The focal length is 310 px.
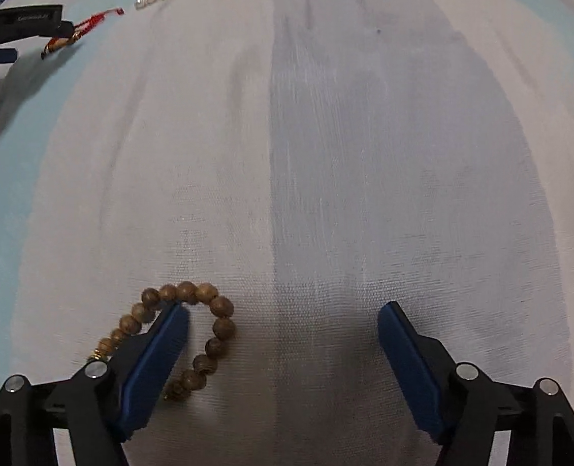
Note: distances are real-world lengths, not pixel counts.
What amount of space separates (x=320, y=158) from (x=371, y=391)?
10.2cm

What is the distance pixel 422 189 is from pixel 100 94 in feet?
0.679

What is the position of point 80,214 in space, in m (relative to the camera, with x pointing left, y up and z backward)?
(0.108, 0.009, -0.138)

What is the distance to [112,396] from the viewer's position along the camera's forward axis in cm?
6.2

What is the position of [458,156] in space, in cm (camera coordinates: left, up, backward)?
(-8.7, 3.9, -13.8)

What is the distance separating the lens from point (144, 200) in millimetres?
138

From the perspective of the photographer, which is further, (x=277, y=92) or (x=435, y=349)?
(x=277, y=92)

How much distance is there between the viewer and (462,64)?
0.163m

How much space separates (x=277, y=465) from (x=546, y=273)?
0.148m

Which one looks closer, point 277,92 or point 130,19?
point 277,92

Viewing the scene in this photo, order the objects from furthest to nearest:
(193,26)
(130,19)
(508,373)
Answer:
(130,19) > (193,26) > (508,373)

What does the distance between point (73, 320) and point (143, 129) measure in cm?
10.8

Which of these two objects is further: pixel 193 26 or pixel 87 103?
pixel 193 26

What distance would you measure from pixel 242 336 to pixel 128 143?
0.119 m

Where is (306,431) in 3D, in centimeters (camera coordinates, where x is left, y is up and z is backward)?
(-0.7, -7.5, -10.0)

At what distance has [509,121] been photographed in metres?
0.144

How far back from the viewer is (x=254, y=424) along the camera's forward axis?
10.2 centimetres

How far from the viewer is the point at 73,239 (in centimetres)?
13.3

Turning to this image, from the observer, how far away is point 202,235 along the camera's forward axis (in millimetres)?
130

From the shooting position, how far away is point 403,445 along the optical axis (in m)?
0.095

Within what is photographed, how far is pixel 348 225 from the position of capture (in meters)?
0.129

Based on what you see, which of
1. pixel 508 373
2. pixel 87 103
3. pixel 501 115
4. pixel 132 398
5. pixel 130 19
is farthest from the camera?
pixel 130 19

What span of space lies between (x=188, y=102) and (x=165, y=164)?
42 millimetres
